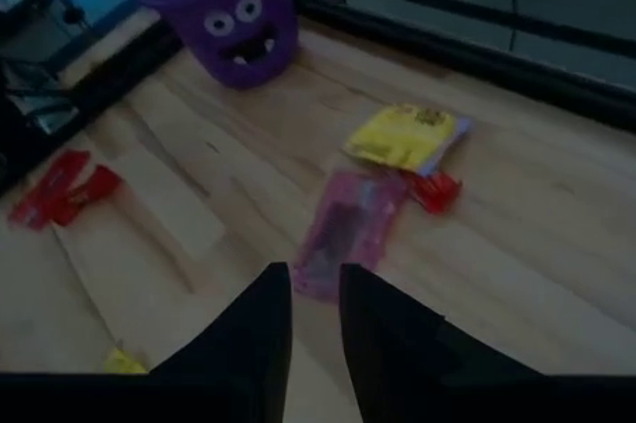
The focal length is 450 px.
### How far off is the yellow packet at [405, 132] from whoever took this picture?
The yellow packet at [405, 132] lies at roughly 37.3 cm from the camera.

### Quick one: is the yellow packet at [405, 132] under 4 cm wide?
no

